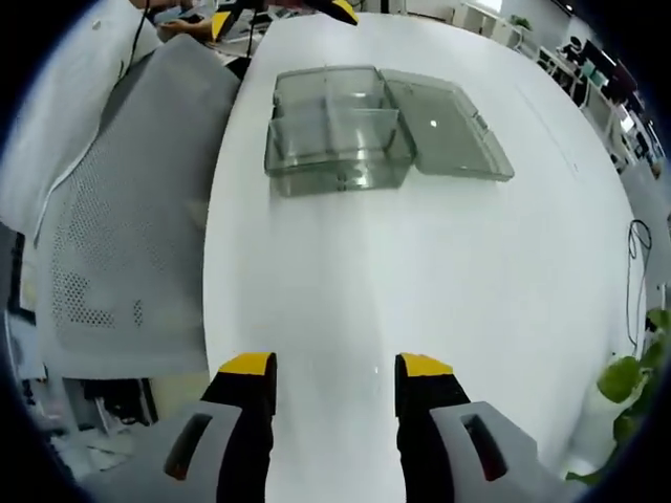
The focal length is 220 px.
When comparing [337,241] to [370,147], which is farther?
[370,147]

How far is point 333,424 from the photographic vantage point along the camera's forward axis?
5.52 inches

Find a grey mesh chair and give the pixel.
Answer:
(127, 231)

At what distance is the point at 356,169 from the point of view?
0.505 feet

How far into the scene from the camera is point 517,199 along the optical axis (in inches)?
7.26

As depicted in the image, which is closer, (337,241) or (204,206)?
(337,241)

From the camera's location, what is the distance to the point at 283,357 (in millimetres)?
157

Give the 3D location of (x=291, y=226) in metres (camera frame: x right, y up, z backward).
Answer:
(-0.038, 0.025, -0.185)

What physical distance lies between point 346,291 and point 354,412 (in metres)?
0.100

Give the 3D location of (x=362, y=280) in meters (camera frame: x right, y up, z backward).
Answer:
(0.020, -0.019, -0.171)

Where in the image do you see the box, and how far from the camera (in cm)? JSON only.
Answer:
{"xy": [336, 131], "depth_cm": 17.8}

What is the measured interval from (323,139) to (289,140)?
1.24 inches

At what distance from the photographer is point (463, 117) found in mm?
191

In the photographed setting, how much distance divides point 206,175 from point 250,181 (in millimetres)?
78

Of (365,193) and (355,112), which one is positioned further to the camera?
(365,193)

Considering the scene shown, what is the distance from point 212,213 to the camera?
0.633ft

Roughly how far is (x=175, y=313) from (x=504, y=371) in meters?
0.305

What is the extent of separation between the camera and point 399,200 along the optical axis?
18.8 centimetres

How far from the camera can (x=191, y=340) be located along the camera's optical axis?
15.9cm
